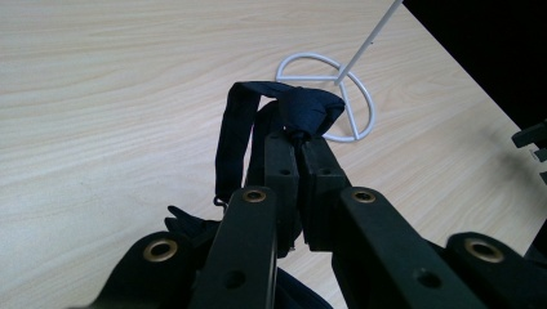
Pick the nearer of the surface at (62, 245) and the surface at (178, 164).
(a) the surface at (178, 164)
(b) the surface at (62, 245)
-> b
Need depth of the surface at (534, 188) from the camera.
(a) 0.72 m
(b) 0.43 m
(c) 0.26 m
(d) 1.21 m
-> b
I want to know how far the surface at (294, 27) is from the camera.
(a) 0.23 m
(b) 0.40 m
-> b
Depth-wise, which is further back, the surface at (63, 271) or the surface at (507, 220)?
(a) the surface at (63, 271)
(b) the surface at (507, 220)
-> b
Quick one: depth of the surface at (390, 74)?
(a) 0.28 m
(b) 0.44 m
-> b
